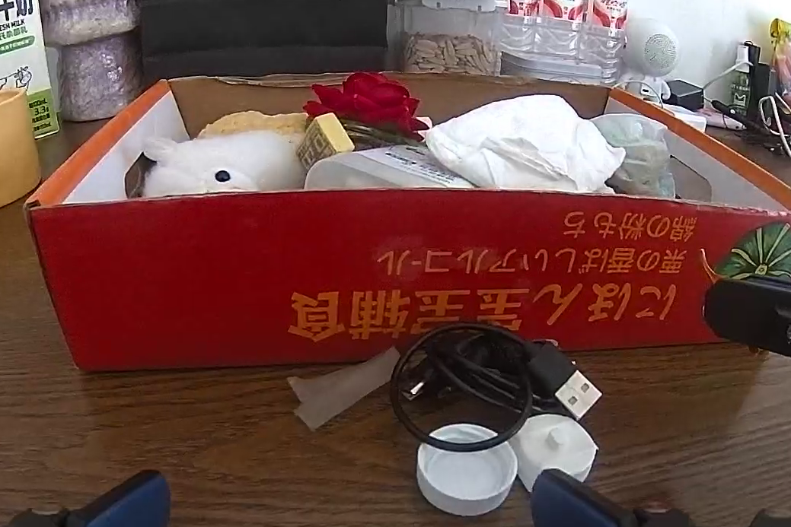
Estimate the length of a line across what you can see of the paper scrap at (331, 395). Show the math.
Physical span ≈ 3.3 cm
Edges: (298, 405), (389, 378)
Span in the image = √((389 − 298)² + (405 − 378)²) = 95 px
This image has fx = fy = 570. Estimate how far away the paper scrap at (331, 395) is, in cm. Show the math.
Distance from the camera = focal length × physical span / span in the image = 570 × 3.3 / 95 = 19.8 cm
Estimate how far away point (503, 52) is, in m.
0.577
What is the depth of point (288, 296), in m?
0.191
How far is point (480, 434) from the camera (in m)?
0.173
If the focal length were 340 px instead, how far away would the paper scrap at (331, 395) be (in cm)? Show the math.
Distance from the camera = focal length × physical span / span in the image = 340 × 3.3 / 95 = 11.8 cm
